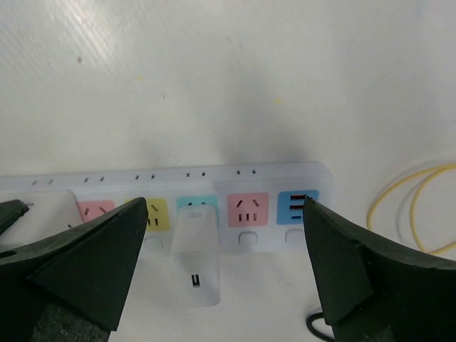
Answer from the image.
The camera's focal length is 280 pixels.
How long is the plug at <195, 239>? Report lengths in inches. No need to be exact. Just the number.
=> 3
Would the plug at <195, 239> make it through a 2 inches-wide passage? Write 1 for yes and 0 for no.
=> 1
Which is nearest the camera out of the power strip at <257, 199> and the plug at <195, 239>?
=> plug
